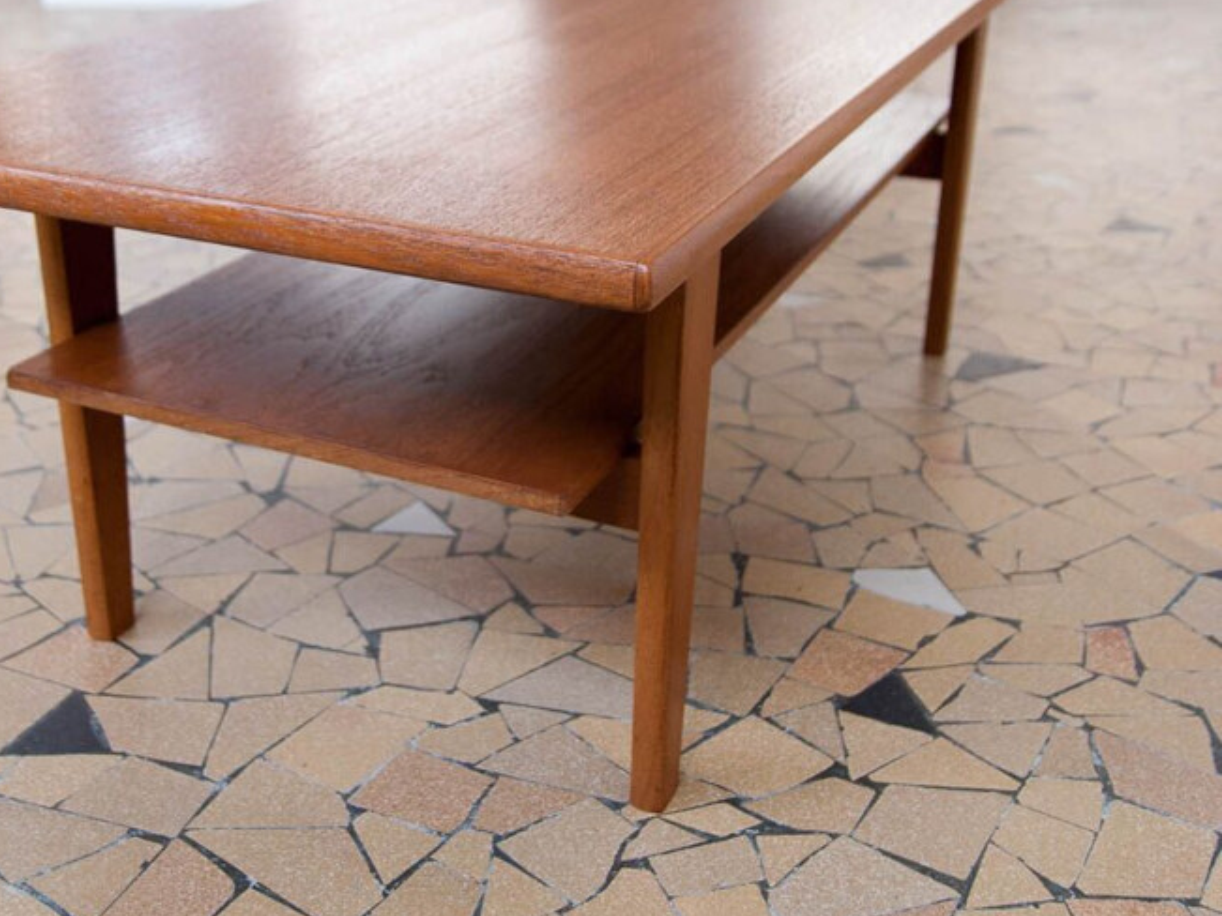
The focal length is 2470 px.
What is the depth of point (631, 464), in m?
2.177
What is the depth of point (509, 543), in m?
2.765
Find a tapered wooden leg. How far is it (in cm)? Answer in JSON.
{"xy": [669, 524], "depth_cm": 215.6}
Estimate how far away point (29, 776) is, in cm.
231.5
